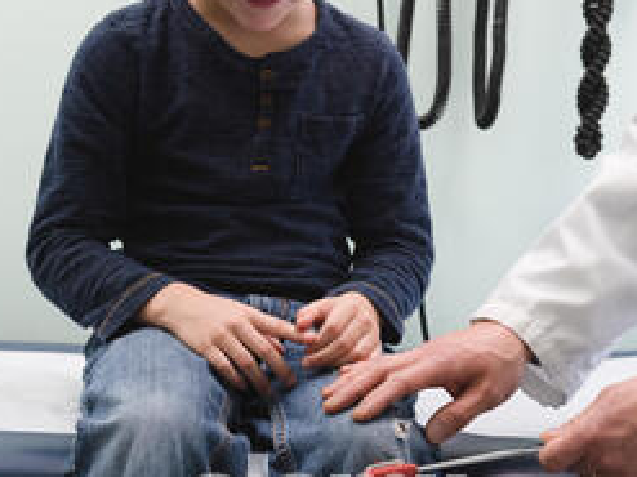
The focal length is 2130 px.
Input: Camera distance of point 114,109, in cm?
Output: 189 cm
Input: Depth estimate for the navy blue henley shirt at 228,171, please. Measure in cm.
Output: 191 cm
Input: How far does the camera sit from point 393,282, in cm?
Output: 190 cm
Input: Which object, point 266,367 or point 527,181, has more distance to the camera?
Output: point 527,181
